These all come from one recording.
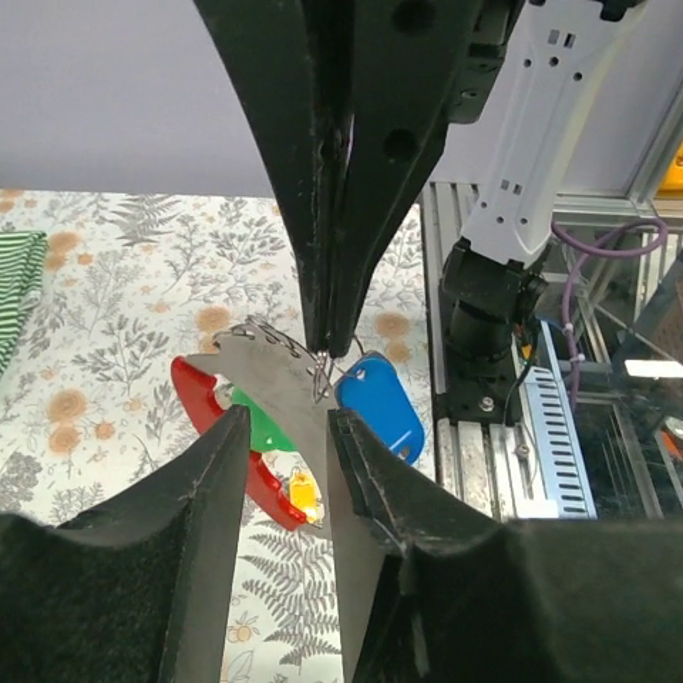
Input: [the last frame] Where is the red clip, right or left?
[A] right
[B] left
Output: [B]
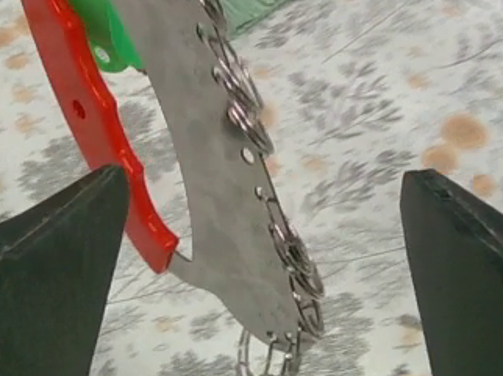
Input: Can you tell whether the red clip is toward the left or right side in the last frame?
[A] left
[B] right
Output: [A]
